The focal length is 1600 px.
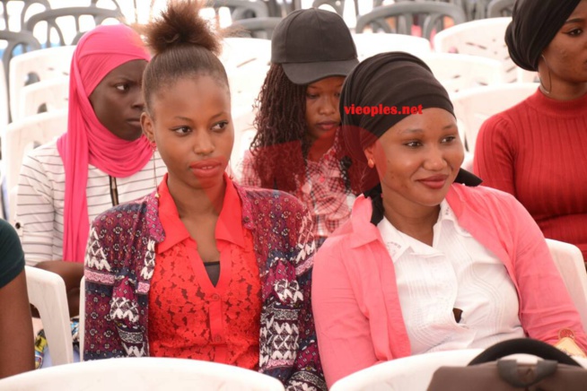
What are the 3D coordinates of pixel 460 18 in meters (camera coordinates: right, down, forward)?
(0.97, -1.03, 9.26)

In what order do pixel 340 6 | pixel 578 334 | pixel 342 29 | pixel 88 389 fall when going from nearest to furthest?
pixel 88 389 < pixel 578 334 < pixel 342 29 < pixel 340 6

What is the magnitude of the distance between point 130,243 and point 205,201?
242 millimetres

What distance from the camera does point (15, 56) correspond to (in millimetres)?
8736

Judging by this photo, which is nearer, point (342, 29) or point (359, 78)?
point (359, 78)

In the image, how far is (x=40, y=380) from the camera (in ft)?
8.72

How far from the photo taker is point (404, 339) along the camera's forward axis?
11.0 feet

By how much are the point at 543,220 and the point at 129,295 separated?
5.10 feet

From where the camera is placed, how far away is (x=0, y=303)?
3359 millimetres

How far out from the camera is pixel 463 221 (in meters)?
3.53

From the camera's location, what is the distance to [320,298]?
135 inches

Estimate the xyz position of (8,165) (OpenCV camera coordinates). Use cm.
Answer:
(-105, -11, 589)

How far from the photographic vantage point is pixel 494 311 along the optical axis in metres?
3.40

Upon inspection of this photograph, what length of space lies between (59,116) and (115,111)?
3.58 ft

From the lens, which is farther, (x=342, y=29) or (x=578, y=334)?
(x=342, y=29)

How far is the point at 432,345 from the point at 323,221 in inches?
54.3

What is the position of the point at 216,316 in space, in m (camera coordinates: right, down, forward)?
(-0.17, 0.27, 3.53)

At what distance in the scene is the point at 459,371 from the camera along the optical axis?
6.78 ft

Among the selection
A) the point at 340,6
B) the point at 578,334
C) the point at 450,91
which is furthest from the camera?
the point at 340,6

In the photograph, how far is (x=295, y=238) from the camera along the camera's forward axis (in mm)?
3701

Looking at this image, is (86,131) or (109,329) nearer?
(109,329)

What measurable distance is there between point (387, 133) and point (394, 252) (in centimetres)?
26

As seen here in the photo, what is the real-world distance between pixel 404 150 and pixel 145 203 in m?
0.65
